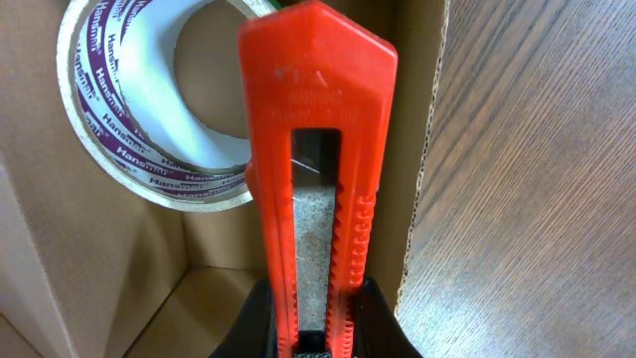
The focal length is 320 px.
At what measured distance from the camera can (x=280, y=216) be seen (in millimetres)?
69

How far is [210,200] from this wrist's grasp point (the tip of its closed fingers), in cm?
5.9

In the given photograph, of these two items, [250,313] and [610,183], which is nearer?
[250,313]

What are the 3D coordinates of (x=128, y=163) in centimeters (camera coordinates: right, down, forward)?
(-7.7, -0.6, 13.0)

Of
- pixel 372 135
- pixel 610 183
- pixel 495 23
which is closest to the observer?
pixel 372 135

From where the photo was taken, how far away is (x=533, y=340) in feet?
0.794

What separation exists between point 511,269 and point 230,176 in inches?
7.79

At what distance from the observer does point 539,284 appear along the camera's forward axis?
22.2 centimetres

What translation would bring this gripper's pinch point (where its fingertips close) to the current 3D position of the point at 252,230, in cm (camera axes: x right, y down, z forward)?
(-4.4, 0.1, 12.7)

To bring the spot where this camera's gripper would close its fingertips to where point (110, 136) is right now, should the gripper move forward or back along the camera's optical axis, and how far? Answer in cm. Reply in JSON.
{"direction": "forward", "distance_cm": 3.4}

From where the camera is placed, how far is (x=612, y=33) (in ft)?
0.526

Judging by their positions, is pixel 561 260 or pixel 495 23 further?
pixel 561 260

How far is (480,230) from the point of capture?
0.209 metres

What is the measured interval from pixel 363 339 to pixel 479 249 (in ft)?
0.575

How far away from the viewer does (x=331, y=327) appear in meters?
0.088

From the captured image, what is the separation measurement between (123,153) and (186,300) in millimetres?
113

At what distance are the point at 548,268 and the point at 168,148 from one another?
0.247 m

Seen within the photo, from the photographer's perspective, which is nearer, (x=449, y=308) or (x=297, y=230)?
(x=297, y=230)

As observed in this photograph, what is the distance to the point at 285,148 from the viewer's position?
6.2cm

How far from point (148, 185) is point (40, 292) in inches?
2.36

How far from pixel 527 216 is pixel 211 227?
20.9cm

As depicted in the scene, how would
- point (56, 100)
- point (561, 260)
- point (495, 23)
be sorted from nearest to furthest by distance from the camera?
point (56, 100) → point (495, 23) → point (561, 260)

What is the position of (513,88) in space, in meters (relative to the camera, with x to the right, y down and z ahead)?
(0.106, -0.050, 0.174)

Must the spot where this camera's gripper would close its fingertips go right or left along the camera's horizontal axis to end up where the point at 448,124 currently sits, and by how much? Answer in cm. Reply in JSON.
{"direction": "right", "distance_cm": 7.5}

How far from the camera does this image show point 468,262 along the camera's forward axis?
219 mm

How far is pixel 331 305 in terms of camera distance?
0.276ft

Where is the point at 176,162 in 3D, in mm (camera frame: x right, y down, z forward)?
(-66, -8, 148)
